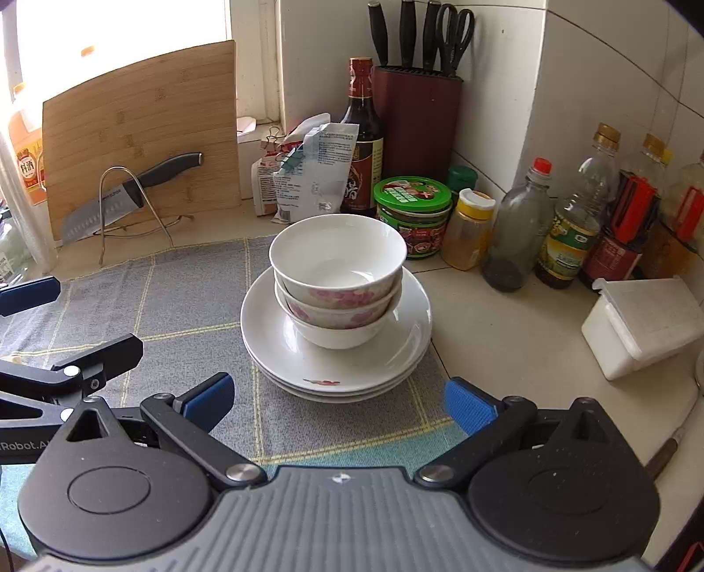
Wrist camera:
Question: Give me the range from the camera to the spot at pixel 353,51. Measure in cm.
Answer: 39.6 cm

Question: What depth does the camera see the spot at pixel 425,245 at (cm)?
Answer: 40.7 cm

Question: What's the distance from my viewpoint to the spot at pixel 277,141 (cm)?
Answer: 44.6 cm

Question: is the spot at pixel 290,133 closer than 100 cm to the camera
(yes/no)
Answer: yes

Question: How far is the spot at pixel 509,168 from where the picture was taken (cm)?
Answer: 33.9 cm

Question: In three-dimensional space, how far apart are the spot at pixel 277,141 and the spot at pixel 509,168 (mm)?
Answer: 329 mm

